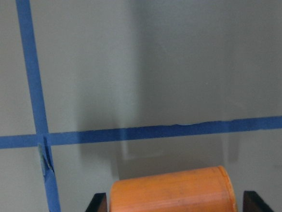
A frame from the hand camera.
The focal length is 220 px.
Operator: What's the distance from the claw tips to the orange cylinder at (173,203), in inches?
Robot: 0.6
